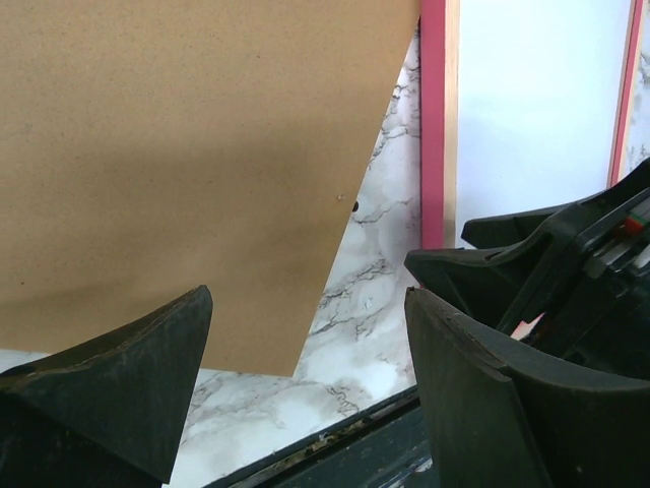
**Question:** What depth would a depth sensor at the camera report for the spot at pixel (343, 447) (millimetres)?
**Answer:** 306 millimetres

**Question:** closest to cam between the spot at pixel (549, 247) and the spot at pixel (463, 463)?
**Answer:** the spot at pixel (463, 463)

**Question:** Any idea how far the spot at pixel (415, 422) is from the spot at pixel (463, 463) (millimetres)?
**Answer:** 287 millimetres

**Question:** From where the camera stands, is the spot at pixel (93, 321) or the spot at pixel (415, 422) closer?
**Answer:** the spot at pixel (93, 321)

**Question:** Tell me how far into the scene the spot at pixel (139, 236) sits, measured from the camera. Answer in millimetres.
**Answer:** 187 millimetres

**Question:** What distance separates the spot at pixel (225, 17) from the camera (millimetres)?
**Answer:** 190 millimetres

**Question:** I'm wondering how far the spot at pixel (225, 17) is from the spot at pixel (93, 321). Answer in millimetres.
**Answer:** 157 millimetres

